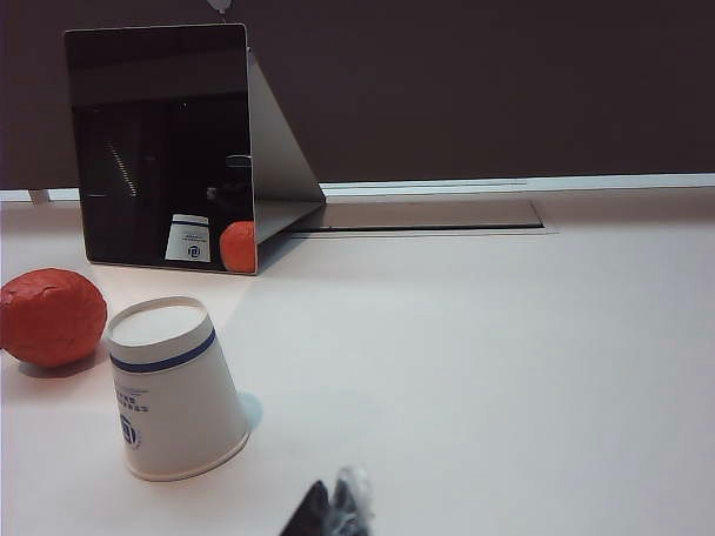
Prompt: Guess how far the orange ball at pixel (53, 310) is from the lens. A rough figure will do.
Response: approx. 38 cm

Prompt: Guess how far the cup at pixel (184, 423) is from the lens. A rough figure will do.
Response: approx. 30 cm

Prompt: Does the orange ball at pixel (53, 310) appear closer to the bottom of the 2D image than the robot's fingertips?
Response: no

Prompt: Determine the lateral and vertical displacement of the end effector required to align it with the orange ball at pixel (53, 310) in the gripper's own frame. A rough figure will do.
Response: 23 cm to the left, then 13 cm down

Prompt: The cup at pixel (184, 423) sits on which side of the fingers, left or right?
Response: left

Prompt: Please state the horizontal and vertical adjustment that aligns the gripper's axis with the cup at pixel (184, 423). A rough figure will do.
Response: 10 cm to the left, then 14 cm down

